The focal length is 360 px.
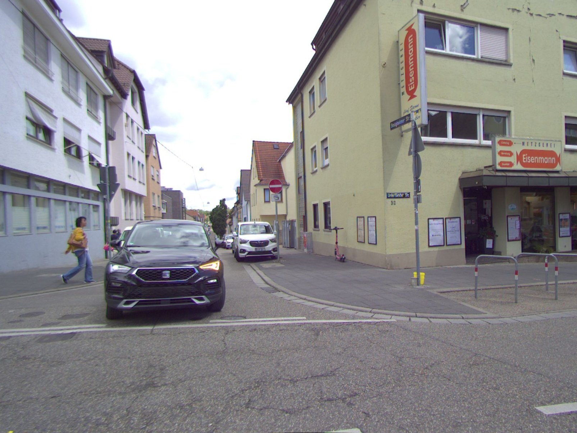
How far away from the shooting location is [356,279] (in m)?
8.53

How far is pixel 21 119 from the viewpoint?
41.8 ft

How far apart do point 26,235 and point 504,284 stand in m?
15.3

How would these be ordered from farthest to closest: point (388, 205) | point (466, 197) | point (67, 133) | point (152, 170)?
1. point (152, 170)
2. point (67, 133)
3. point (466, 197)
4. point (388, 205)

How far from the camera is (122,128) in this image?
26.8m

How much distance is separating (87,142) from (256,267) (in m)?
13.5

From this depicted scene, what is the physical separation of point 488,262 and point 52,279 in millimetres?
12440

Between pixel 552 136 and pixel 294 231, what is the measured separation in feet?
46.2

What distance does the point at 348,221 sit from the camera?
1348 cm

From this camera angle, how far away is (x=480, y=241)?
12.7 metres

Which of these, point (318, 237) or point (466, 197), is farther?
point (318, 237)

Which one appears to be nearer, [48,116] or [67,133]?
[48,116]

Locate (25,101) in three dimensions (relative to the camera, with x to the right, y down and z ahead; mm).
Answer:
(-9179, -3861, 13180)

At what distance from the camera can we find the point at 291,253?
15757mm

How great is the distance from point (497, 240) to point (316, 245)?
8.23 m

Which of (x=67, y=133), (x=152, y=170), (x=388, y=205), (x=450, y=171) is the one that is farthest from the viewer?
(x=152, y=170)

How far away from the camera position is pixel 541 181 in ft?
37.5

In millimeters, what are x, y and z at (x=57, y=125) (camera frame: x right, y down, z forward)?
(-9637, -3661, 15682)

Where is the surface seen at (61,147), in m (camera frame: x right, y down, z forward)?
(-9.65, -2.83, 15.93)

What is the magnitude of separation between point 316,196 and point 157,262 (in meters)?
12.6

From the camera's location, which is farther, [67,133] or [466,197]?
[67,133]

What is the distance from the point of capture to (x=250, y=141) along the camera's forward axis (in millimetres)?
42602

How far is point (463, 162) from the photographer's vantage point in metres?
11.6
